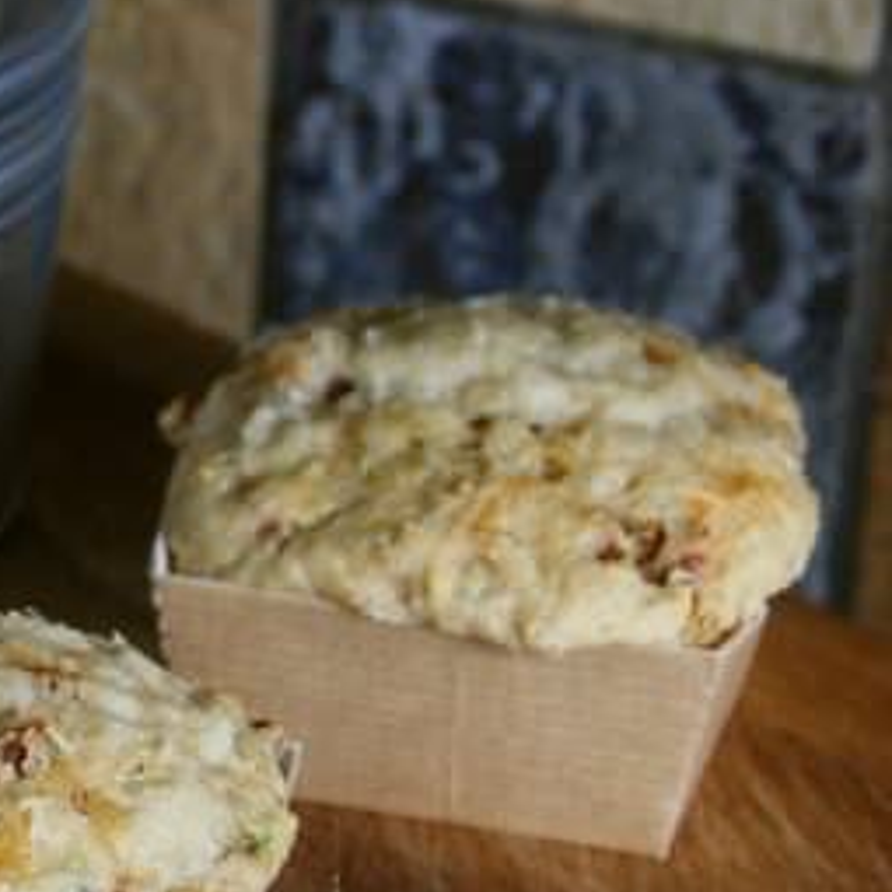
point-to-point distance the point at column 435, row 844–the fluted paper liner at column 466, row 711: 2.3 centimeters
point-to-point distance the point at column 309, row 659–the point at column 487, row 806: 3.7 centimeters
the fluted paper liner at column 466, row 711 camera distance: 77.9 centimeters
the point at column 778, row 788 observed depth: 80.5 centimeters
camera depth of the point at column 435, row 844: 78.9 centimeters
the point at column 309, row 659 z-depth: 77.9 centimeters
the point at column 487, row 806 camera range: 79.0 centimeters
